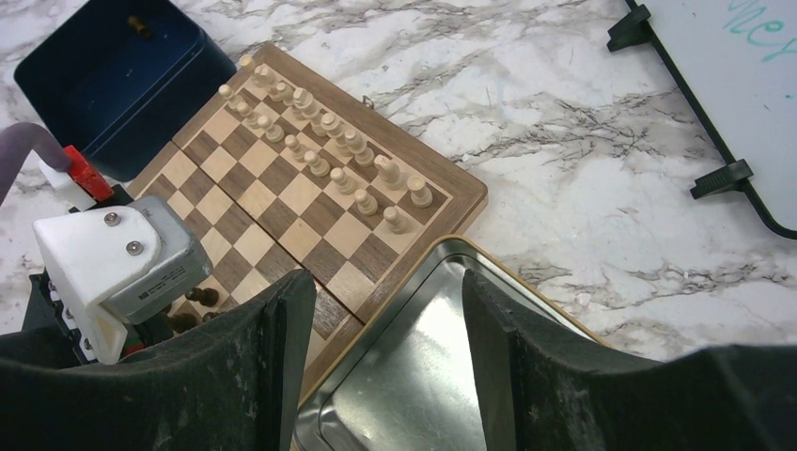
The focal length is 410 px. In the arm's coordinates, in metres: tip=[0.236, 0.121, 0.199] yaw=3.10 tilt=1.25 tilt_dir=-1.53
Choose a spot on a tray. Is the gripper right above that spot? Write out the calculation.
Tray: at (394, 401)
Where the gripper would land: (451, 335)
Error right in the image ≈ -0.045 m
Error up in the image ≈ -0.047 m
Image right, in the arm's axes = (cos(yaw), sin(yaw)) = (cos(3.10), sin(3.10)) = (-0.999, 0.042)
Image up, in the arm's axes = (-sin(yaw), cos(yaw)) = (-0.042, -0.999)
Move = error right · image right + error up · image up = -0.045 · (-0.999, 0.042) + (-0.047) · (-0.042, -0.999) = (0.047, 0.045) m
Goal = tip + move = (0.236, 0.121) + (0.047, 0.045) = (0.283, 0.166) m
Distance to move = √(0.047² + 0.045²) = 0.065 m
Lined up (within 0.02 m)? 0.065 ≥ 0.02, so no
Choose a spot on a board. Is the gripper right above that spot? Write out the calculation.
Board: at (270, 213)
Where the gripper would land: (451, 335)
Error right in the image ≈ -0.151 m
Error up in the image ≈ 0.106 m
Image right, in the arm's axes = (cos(yaw), sin(yaw)) = (cos(3.10), sin(3.10)) = (-0.999, 0.042)
Image up, in the arm's axes = (-sin(yaw), cos(yaw)) = (-0.042, -0.999)
Move = error right · image right + error up · image up = -0.151 · (-0.999, 0.042) + 0.106 · (-0.042, -0.999) = (0.146, -0.112) m
Goal = tip + move = (0.236, 0.121) + (0.146, -0.112) = (0.382, 0.009) m
Distance to move = √(0.146² + (-0.112)²) = 0.184 m
Lined up (within 0.02 m)? 0.184 ≥ 0.02, so no
